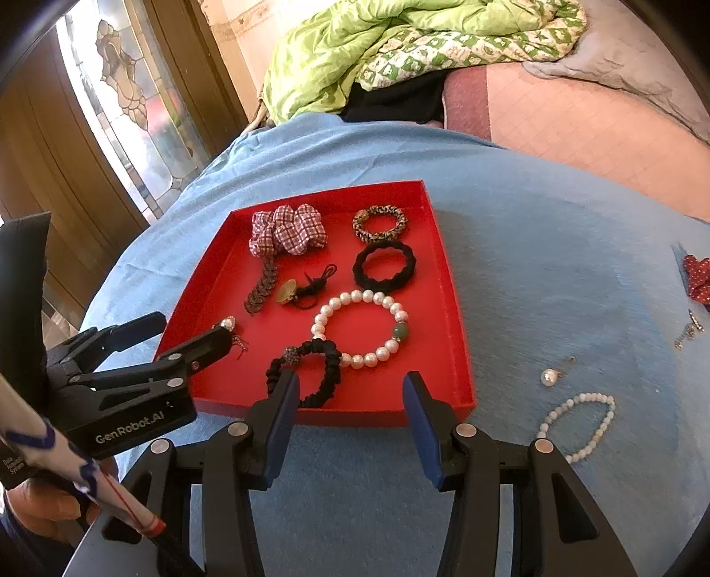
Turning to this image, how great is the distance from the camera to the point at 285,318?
227mm

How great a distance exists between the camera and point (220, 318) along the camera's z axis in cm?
24.2

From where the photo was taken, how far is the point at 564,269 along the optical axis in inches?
7.69

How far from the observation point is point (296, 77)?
1.536 feet

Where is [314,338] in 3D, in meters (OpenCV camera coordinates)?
(-0.026, 0.023, 0.198)

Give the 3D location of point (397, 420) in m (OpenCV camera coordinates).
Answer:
(0.026, 0.064, 0.143)

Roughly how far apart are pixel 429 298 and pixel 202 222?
0.37 metres

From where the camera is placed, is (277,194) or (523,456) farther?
(277,194)

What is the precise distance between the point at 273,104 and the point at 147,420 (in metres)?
0.76

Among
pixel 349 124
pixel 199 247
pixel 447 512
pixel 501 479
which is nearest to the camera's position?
pixel 501 479

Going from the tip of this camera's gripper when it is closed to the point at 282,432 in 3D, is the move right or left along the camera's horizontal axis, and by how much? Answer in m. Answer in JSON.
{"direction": "left", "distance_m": 0.024}

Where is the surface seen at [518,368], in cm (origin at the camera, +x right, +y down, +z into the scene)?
(11.5, 4.3, 15.8)

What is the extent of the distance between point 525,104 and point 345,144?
14.09 inches

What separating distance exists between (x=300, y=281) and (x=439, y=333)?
0.13 metres

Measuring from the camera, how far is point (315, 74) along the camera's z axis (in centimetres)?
44.5

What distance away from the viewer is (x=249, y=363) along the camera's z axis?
0.21 m

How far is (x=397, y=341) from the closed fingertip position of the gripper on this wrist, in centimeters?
6.5

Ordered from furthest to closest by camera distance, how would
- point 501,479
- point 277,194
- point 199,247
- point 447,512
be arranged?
point 277,194
point 199,247
point 447,512
point 501,479

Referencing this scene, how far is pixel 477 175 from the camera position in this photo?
1.052 ft

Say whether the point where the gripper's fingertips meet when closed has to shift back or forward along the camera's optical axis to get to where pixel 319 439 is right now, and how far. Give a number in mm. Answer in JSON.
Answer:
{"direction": "forward", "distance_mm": 30}

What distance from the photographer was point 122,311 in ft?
0.99

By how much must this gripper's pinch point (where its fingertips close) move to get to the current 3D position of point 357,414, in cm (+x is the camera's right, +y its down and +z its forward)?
(0.3, 2.1, 0.8)

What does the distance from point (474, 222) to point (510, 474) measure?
256mm

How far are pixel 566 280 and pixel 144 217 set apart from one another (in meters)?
1.11

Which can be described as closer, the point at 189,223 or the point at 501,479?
the point at 501,479

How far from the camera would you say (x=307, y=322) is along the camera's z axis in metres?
0.22

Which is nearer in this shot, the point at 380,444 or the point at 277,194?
the point at 380,444
